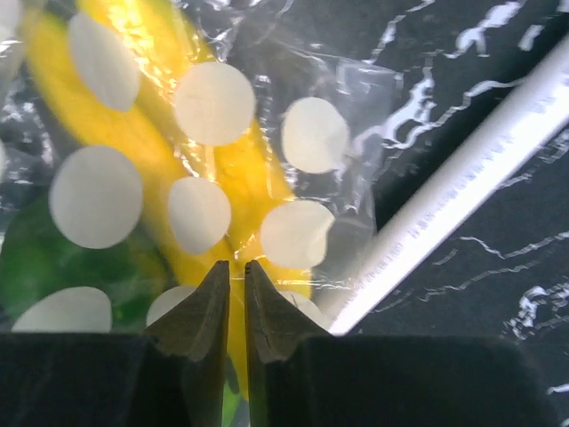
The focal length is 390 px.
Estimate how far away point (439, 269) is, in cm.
23.1
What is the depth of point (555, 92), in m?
0.166
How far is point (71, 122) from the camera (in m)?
0.134
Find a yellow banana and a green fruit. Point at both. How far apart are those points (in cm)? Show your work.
Yellow banana: pixel (160, 36), depth ≈ 13.5 cm
Green fruit: pixel (47, 266), depth ≈ 13.7 cm
Difference across the image ≈ 9.1 cm
Depth difference = 13.7 − 13.5 = 0.2 cm
Straight-line distance = √(difference across the image² + depth difference²) = √(9.1² + 0.2²) = 9.1 cm
